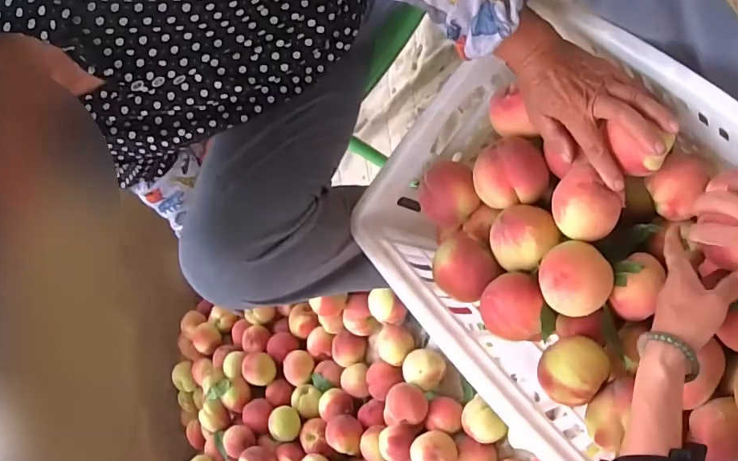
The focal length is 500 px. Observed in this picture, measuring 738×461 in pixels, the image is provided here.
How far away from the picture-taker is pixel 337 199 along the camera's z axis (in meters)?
0.596

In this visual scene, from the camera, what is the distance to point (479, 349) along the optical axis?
18.36 inches

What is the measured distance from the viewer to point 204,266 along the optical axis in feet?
1.526

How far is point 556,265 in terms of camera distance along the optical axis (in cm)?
44.1

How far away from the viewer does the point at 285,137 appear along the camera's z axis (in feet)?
1.807

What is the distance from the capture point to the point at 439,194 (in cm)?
56.2

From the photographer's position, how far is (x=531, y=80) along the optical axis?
17.52 inches

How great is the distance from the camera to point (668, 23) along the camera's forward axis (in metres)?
0.356

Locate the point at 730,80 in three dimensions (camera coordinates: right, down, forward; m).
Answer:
(0.344, -0.162, 0.379)

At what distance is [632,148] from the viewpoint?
404 mm
